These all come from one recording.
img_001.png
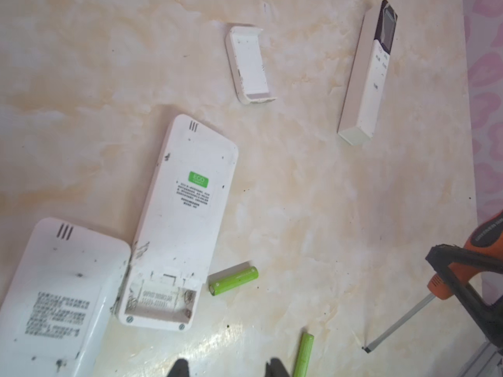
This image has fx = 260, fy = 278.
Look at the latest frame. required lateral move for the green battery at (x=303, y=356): right
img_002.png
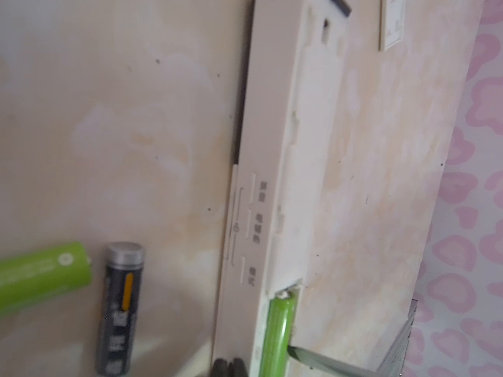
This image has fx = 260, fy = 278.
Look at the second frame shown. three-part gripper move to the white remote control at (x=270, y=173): 0.016 meters to the right, 0.063 meters up and 0.022 meters forward
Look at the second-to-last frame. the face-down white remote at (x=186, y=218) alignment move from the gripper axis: 0.026 meters to the left and 0.011 meters up
